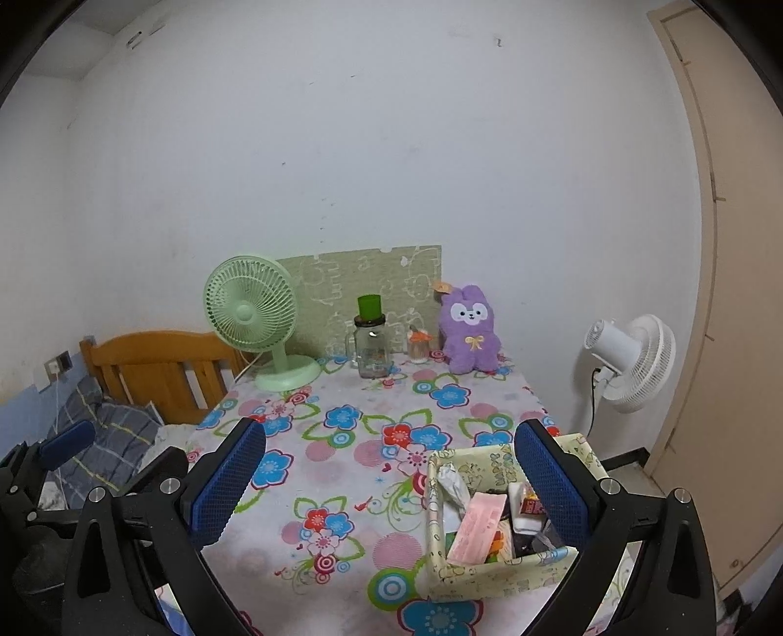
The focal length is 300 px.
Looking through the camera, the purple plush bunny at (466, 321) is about 0.690 meters away.
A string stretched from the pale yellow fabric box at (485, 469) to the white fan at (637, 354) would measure 0.630 meters.
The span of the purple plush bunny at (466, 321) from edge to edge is 0.123 meters.
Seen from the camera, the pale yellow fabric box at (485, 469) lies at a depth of 0.319 meters.
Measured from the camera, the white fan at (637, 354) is 0.605 meters away.
